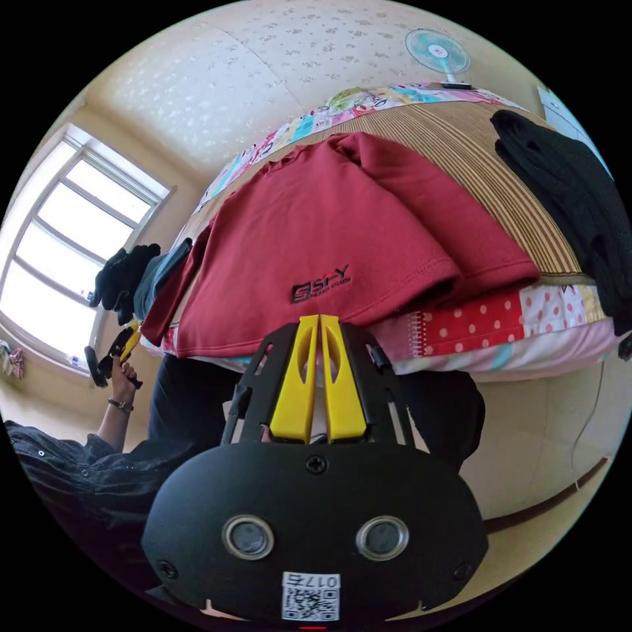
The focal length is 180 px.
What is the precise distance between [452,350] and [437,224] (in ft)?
0.40

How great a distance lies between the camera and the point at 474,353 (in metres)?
0.12

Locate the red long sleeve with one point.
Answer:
[342, 210]

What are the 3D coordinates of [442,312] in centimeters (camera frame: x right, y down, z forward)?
(10.8, -0.7, 13.5)

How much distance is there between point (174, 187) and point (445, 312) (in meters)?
2.05

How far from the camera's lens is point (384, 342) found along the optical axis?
16.1cm

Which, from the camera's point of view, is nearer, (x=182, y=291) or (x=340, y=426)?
(x=340, y=426)

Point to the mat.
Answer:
(454, 132)

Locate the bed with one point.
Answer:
(500, 316)

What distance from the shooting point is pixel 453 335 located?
13.0 centimetres

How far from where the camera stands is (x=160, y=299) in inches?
16.81

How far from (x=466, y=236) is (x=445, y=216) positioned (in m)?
0.03

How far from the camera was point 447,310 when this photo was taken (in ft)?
0.43

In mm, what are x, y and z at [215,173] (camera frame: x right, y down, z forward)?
(-916, -1343, 1211)

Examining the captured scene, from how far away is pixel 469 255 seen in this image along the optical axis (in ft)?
0.41

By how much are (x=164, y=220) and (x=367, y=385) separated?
6.194ft

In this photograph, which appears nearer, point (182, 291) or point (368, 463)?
point (368, 463)

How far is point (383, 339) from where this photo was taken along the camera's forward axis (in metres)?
0.16

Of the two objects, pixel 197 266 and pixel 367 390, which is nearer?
pixel 367 390

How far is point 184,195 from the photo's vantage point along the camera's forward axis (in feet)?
3.90
